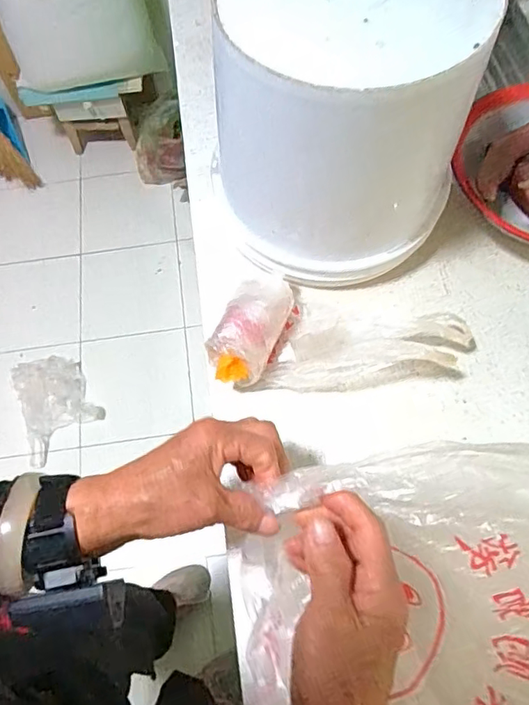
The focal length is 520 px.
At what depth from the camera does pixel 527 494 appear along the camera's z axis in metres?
0.37

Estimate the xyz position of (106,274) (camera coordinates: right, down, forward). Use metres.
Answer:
(-0.490, -0.241, 1.576)

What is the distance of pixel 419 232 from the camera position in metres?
0.57

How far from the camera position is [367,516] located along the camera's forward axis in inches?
13.71

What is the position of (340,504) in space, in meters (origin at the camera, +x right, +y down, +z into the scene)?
(0.050, 0.101, 0.359)

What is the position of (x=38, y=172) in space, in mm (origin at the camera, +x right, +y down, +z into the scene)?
(-755, -604, 1670)

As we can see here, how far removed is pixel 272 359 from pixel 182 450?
0.685 feet

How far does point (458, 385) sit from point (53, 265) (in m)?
1.35

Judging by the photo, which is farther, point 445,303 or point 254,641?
point 445,303

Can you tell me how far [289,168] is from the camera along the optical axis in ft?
1.53

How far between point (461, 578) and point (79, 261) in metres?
1.42

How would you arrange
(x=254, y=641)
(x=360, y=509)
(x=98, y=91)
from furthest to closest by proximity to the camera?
(x=98, y=91) → (x=254, y=641) → (x=360, y=509)

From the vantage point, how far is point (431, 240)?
0.61 m

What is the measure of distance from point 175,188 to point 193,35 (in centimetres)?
90.6

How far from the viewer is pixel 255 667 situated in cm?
45.4

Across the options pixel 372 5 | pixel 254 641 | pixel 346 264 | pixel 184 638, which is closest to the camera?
pixel 372 5

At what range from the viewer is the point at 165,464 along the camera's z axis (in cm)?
35.1

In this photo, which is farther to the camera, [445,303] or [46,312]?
[46,312]

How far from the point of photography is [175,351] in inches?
60.38

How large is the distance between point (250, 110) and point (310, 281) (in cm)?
21.0

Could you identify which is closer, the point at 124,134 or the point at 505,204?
the point at 505,204

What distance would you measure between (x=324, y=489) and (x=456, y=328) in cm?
26.8

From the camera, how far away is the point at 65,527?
0.33m
